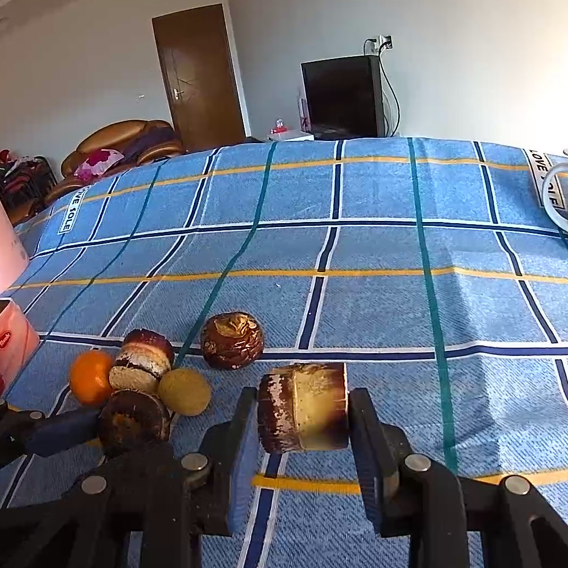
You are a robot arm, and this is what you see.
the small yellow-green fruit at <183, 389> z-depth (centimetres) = 16.1
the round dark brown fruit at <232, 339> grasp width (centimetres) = 3.6
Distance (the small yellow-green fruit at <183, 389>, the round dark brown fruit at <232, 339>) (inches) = 1.6
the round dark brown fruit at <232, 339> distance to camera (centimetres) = 18.6
